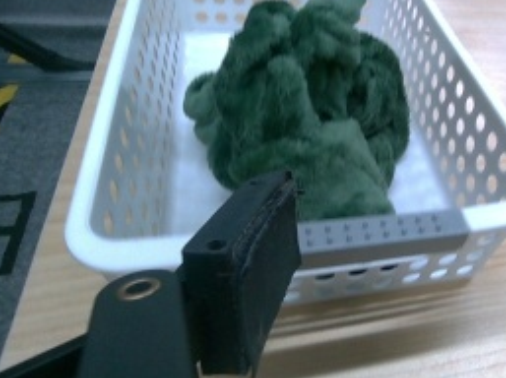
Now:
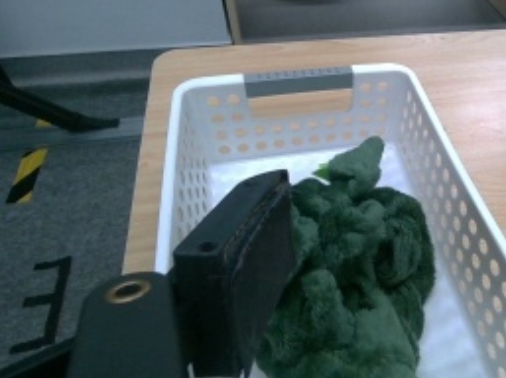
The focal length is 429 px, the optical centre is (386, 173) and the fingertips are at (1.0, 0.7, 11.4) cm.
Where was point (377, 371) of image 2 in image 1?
[340, 162]
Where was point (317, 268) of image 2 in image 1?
[286, 55]
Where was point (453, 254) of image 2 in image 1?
[431, 122]
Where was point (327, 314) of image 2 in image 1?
[293, 95]
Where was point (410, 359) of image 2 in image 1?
[377, 176]
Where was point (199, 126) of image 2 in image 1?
out of view
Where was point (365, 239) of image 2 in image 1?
[339, 45]
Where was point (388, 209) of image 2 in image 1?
[366, 49]
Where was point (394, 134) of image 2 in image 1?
[378, 19]
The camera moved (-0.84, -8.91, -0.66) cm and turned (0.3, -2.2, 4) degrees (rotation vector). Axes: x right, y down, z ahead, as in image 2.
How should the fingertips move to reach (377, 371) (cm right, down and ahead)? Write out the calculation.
In image 1: (340, 162)
Lens distortion: small
Without the rotation = (340, 162) rotated by (-0.3, 2.2, -4) degrees = (356, 167)
Parallax in y = 167 − 371 = -204 px
Pixels from centre = 167 − 173 = -6 px
Depth = (focal length × move down − pixels from centre × move ahead) ÷ parallax = (429 × (-8.91) − (-6) × (-0.66)) ÷ (-204) = (-3822.39 − 3.96) ÷ (-204) = -3826.35 ÷ (-204) = 18.8 cm
Right of the camera = (x − centre x) × depth ÷ focal length = (377 − 386) × 18.8 ÷ 429 = -0.4 cm
Down from the camera = (y − centre y) × depth ÷ focal length = (371 − 173) × 18.8 ÷ 429 = 8.7 cm
Offset = (right, down, depth) − fingertips = (-0.4, 8.7, 18.8) − (1.0, 0.7, 11.4) = (-1.4, 8.0, 7.4) cm
Between the fingers? no
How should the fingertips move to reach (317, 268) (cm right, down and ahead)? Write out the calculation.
In image 1: (286, 55)
Lens distortion: small
Without the rotation = (286, 55) rotated by (-0.3, 2.2, -4) degrees = (296, 65)
Parallax in y = 65 − 268 = -203 px
Pixels from centre = 65 − 173 = -108 px
Depth = (focal length × move down − pixels from centre × move ahead) ÷ parallax = (429 × (-8.91) − (-108) × (-0.66)) ÷ (-203) = (-3822.39 − 71.28) ÷ (-203) = -3893.67 ÷ (-203) = 19.2 cm
Right of the camera = (x − centre x) × depth ÷ focal length = (317 − 386) × 19.2 ÷ 429 = -3.1 cm
Down from the camera = (y − centre y) × depth ÷ focal length = (268 − 173) × 19.2 ÷ 429 = 4.3 cm
Offset = (right, down, depth) − fingertips = (-3.1, 4.3, 19.2) − (1.0, 0.7, 11.4) = (-4.1, 3.6, 7.8) cm
Between the fingers? no
